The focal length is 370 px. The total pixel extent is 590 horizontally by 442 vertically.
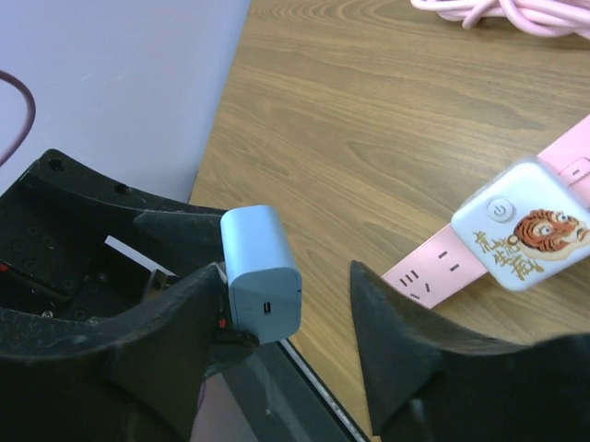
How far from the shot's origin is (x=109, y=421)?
0.065 metres

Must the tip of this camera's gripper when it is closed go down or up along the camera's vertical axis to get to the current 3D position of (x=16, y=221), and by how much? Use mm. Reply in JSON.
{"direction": "up", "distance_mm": 20}

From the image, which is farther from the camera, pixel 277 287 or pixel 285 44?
pixel 285 44

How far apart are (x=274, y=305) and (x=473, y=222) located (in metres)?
0.129

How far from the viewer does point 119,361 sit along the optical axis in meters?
0.065

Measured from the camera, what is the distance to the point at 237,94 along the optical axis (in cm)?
61.9

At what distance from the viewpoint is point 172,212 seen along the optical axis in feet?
0.608

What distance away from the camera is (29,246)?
0.556 feet

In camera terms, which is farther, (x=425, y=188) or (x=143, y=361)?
(x=425, y=188)

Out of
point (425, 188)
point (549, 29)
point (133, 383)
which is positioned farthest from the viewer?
point (425, 188)

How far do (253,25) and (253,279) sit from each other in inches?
23.11

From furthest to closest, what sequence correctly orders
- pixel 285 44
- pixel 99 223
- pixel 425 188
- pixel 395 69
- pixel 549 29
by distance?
pixel 285 44, pixel 395 69, pixel 425 188, pixel 549 29, pixel 99 223

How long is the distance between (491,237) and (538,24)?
16.1 centimetres

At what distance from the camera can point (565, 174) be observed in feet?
0.721

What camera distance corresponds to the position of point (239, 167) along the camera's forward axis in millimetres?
588

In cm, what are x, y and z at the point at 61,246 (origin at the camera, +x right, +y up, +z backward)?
(-11.8, -1.1, -18.0)

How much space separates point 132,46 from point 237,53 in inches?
6.91

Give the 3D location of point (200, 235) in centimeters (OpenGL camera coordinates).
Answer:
(-5.0, -0.6, -19.1)

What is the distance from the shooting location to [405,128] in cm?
35.4

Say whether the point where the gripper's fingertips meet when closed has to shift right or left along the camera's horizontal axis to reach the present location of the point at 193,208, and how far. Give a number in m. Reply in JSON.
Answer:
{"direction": "left", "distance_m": 0.048}

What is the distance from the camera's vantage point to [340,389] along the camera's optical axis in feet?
1.250

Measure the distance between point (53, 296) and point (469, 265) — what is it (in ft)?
0.857

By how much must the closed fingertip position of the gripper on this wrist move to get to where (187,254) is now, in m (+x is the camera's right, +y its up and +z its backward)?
(-0.056, 0.002, -0.054)

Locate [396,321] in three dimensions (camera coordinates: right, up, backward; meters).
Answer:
(0.023, -0.023, -0.085)

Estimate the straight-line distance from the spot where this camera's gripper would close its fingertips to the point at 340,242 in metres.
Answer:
0.260

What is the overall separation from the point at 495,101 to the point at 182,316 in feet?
0.974
